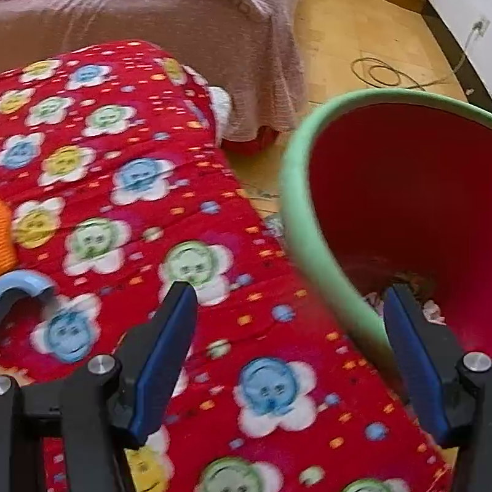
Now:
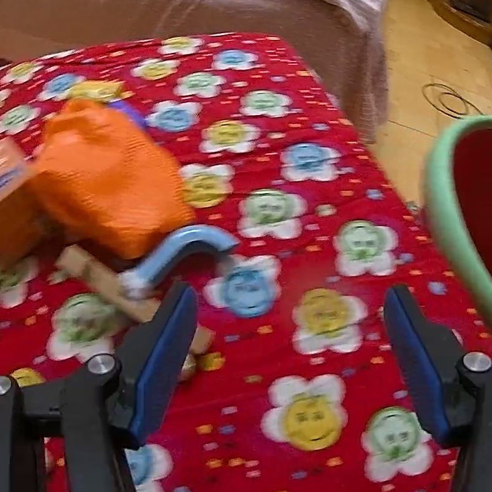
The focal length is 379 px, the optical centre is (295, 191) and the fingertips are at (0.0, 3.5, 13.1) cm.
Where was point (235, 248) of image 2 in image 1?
[53, 290]
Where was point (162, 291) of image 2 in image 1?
out of view
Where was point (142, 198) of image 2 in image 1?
out of view
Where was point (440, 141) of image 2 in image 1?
[298, 133]
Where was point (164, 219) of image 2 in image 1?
out of view
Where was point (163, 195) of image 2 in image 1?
out of view
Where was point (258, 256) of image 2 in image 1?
[80, 295]
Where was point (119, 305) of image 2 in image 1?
out of view
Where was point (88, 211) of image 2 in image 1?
out of view
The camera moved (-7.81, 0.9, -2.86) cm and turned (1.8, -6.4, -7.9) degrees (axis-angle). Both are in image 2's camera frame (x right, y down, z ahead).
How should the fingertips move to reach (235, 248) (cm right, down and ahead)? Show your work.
Match in image 1: (53, 290)
Lens distortion: too large to triangulate
Depth by eye ≈ 20.7 cm
Right of the camera = (x - centre x) · depth / focal length = (235 - 295) · 20.7 / 379 = -3.3 cm
Down from the camera = (y - centre y) · depth / focal length = (248 - 191) · 20.7 / 379 = 3.1 cm
From the fingertips = (right, down, depth) - fingertips = (-3.3, 3.1, 20.7) - (0.0, 3.5, 13.1) = (-3.3, -0.4, 7.6) cm
If I closed now, would that point be between the fingertips? no
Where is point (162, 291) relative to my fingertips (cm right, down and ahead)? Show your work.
Match in image 1: out of view, so can't triangulate
Depth by eye ≈ 18.1 cm
Right of the camera ≈ -6.8 cm
Down from the camera ≈ 5.1 cm
From the fingertips = (right, down, depth) - fingertips = (-6.8, 5.1, 18.1) - (0.0, 3.5, 13.1) = (-6.8, 1.6, 5.0) cm
If I closed now, would that point be between the fingertips? no
